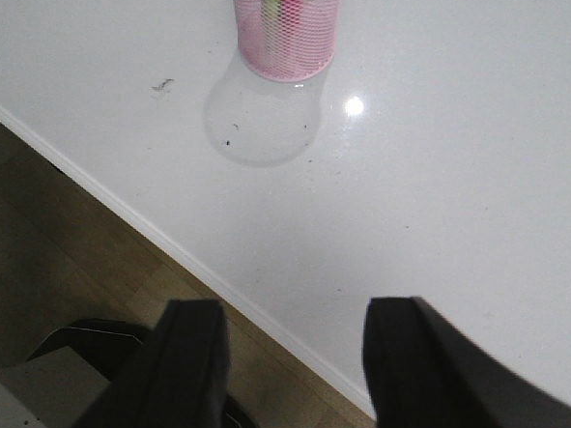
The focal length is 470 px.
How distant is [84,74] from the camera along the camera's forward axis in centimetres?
38.8

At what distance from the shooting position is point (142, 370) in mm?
86

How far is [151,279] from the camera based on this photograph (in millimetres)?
1139

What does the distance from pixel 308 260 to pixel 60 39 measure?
0.279m

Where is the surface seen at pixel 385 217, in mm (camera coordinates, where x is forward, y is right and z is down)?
(347, 73, 3)

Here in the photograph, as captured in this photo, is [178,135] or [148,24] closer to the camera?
[178,135]

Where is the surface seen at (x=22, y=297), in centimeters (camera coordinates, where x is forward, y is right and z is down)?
(112.6, -61.5, 19.4)

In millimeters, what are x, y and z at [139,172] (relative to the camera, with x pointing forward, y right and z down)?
(359, -110, -31)

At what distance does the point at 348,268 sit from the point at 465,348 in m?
0.247

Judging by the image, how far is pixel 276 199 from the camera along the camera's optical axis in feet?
1.154

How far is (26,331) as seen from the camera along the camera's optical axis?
3.605ft

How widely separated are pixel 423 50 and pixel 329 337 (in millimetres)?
246

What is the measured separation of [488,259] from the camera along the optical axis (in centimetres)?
33.7

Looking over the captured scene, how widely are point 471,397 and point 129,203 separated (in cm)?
31.2

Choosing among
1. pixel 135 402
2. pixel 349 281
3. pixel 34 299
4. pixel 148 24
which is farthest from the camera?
pixel 34 299

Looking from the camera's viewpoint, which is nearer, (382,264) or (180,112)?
(382,264)

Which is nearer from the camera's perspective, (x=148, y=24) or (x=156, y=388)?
(x=156, y=388)

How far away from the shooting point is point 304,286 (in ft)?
1.083

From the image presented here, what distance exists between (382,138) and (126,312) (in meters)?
0.913

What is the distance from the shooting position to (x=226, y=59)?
39.3 centimetres

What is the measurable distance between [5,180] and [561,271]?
127.9cm

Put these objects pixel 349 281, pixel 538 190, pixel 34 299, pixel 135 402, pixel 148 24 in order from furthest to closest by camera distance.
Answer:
pixel 34 299, pixel 148 24, pixel 538 190, pixel 349 281, pixel 135 402

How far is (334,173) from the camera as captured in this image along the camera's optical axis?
35.9cm
